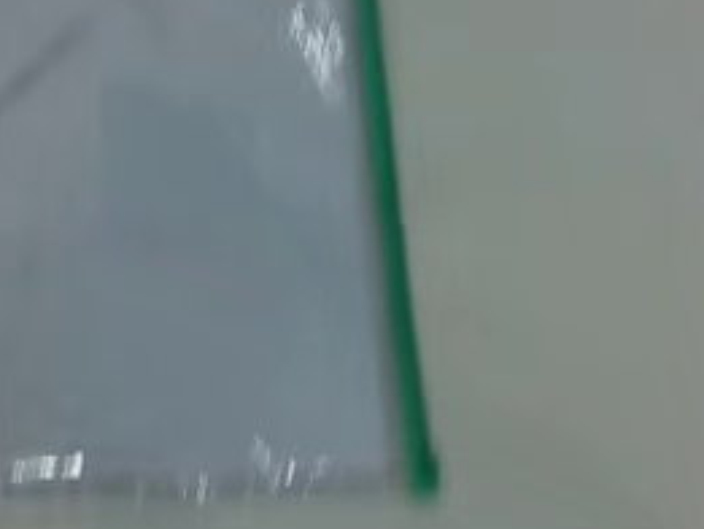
The bag at pixel (x=111, y=192) has a depth from the camera of 67.5 centimetres.
The spot at pixel (x=565, y=114) has a depth from the camera of 73.6 centimetres.
The green zipper at pixel (x=384, y=192) has a depth from the camera of 69.5 centimetres.
The spot at pixel (x=672, y=346) has a depth from the camera of 66.9 centimetres.
The spot at pixel (x=454, y=422) has a depth from the camera of 63.3 centimetres.
